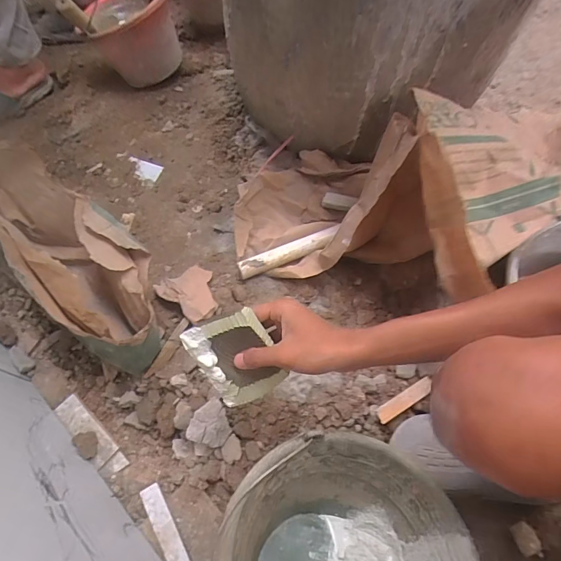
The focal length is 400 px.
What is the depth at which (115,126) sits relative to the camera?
101.1cm

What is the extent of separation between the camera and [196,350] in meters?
0.456

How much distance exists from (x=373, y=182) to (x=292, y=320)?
30.5 centimetres

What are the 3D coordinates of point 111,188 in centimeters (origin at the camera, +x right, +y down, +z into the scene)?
(-39.3, -21.4, 92.5)

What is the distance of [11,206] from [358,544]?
2.662ft

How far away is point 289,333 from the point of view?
1.441 ft

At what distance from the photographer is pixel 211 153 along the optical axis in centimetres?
94.1

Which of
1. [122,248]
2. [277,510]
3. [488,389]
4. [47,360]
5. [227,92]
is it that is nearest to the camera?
[488,389]

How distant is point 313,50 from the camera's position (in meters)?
0.648

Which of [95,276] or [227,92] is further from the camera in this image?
[227,92]

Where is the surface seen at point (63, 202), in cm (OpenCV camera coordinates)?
(-40.6, -14.6, 73.9)

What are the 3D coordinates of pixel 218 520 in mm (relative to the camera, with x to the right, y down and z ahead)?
(-98, 377, 623)

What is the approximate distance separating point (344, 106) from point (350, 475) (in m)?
0.598

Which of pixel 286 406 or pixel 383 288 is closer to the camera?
pixel 286 406

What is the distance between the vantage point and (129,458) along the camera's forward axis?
0.662m

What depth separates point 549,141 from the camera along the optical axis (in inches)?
27.72

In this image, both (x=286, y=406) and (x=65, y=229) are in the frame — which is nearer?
(x=286, y=406)

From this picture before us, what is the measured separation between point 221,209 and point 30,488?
0.608 m

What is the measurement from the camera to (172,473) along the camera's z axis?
65.4 cm

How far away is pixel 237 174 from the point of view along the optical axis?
2.927 feet

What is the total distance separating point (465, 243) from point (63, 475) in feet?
2.025

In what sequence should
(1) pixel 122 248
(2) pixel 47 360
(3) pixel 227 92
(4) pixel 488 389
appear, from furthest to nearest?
(3) pixel 227 92
(2) pixel 47 360
(1) pixel 122 248
(4) pixel 488 389

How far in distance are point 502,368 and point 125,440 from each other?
2.067ft
